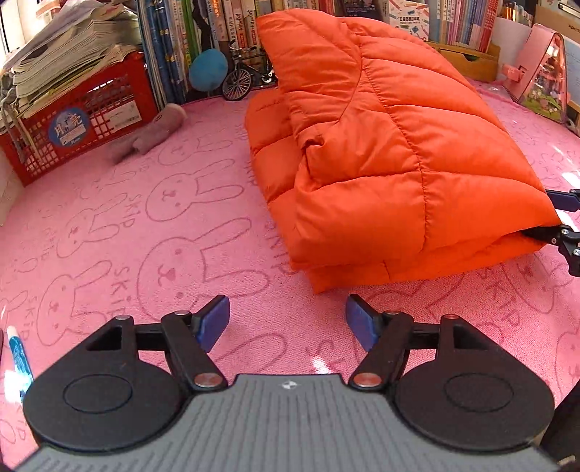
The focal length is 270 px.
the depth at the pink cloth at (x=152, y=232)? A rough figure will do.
22 centimeters.
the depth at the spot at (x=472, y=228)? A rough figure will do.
13 centimeters.
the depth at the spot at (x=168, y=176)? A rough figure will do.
28 centimeters.
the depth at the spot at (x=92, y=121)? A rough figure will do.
37 centimeters.
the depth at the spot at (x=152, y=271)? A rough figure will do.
19 centimeters.
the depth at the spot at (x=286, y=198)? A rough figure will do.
16 centimeters.
